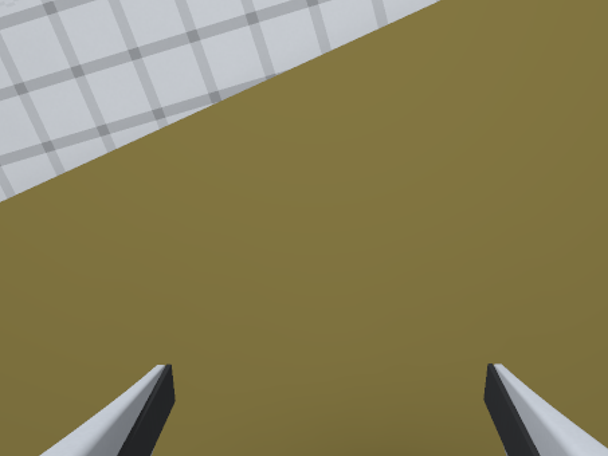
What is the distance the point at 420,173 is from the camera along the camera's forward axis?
0.404 ft

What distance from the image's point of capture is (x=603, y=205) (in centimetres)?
12.3

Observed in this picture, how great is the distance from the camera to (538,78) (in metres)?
0.113

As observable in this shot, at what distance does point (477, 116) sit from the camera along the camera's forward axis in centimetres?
11.7

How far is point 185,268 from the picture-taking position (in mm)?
136

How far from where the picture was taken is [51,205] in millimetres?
132

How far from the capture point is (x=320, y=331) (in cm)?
14.0

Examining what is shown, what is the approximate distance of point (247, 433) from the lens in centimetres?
15.3
